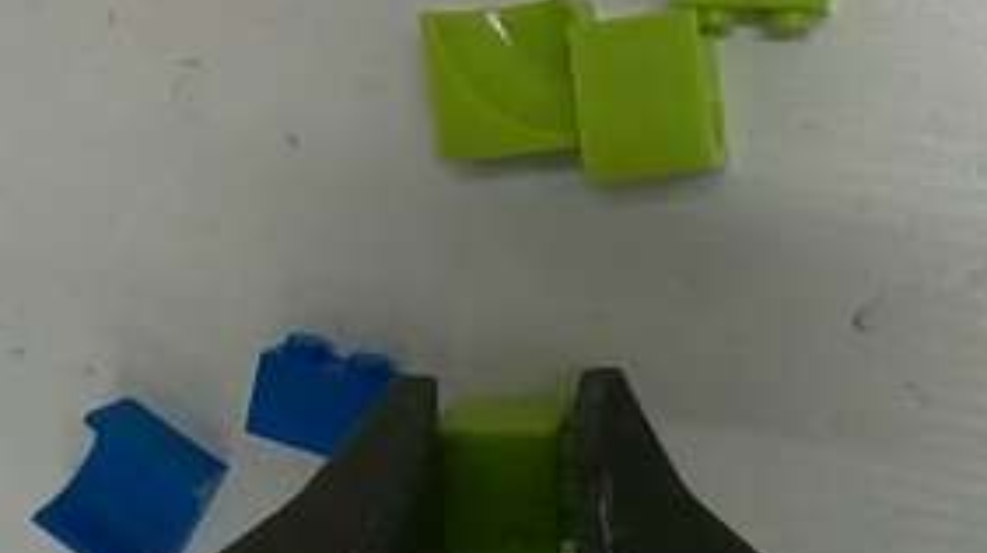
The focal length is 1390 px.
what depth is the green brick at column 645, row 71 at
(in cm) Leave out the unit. 13.6
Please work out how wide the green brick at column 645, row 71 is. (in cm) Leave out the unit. 1.4
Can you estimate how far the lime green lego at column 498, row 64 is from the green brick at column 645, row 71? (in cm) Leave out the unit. 1.6
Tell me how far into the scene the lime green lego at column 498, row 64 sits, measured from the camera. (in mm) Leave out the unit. 142
